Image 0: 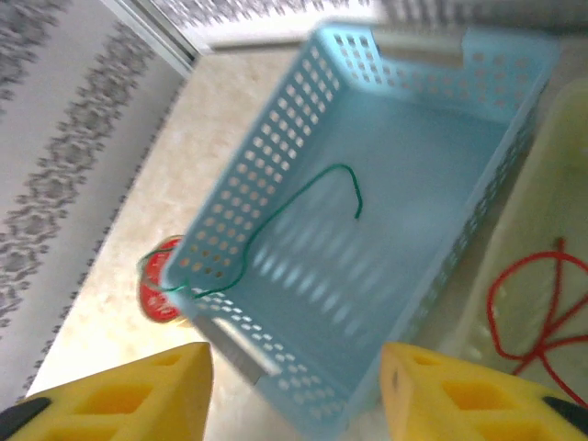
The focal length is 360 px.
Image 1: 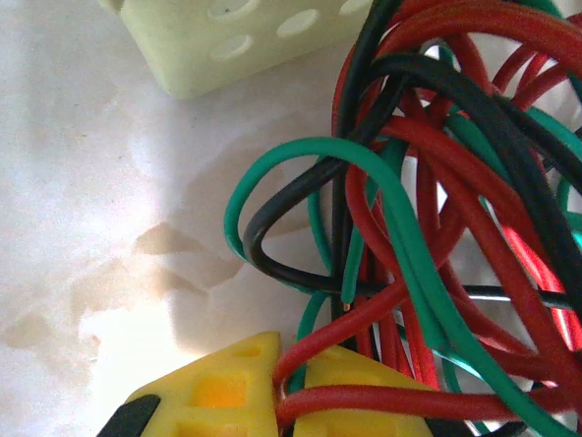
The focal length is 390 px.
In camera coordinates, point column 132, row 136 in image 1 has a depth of 9.3 cm.
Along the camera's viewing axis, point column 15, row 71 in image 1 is 9.0 cm out.
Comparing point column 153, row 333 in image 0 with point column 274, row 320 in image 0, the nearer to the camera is point column 274, row 320 in image 0.
